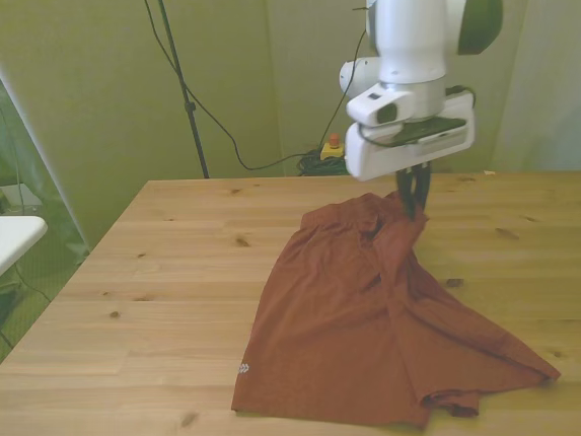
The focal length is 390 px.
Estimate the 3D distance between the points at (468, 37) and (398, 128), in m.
0.15
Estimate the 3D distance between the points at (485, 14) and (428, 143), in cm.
17.6
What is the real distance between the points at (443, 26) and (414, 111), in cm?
10.2
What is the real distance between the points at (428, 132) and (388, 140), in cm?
6.4
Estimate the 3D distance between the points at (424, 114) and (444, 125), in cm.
7.0
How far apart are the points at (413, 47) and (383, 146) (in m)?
0.13
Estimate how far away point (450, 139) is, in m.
0.57
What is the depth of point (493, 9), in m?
0.51
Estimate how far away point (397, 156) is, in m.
0.55
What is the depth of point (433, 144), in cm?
56.7
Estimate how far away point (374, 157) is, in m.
0.54
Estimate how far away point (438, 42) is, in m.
0.47
